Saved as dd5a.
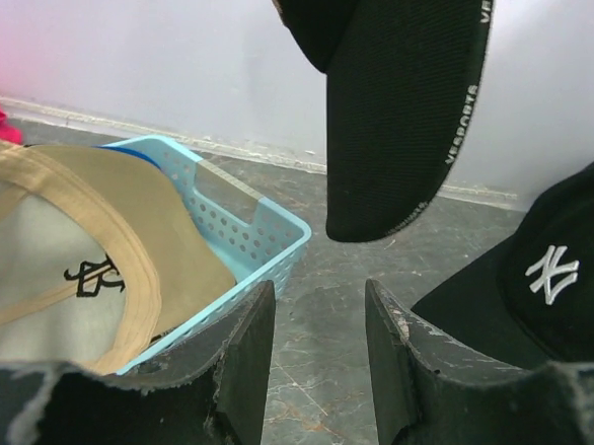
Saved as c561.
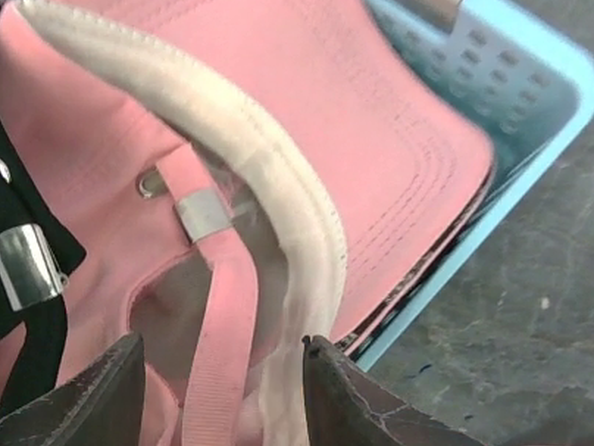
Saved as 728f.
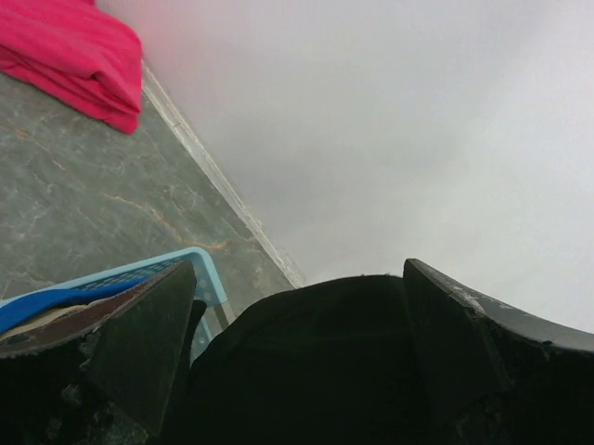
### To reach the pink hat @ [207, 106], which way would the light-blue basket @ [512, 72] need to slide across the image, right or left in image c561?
left

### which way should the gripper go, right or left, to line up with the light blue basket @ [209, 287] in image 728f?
left

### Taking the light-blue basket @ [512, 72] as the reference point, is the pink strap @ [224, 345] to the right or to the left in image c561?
left

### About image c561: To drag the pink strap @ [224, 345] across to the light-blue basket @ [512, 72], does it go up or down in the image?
up

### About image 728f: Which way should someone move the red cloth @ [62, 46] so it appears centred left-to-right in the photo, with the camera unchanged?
right

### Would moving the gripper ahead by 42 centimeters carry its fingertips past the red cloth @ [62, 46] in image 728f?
yes

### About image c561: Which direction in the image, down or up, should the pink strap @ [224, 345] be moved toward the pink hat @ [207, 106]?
up

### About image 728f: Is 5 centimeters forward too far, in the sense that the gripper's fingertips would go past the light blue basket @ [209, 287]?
no

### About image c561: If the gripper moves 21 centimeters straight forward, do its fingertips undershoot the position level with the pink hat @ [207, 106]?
no

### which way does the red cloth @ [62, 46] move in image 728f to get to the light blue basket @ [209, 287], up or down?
down

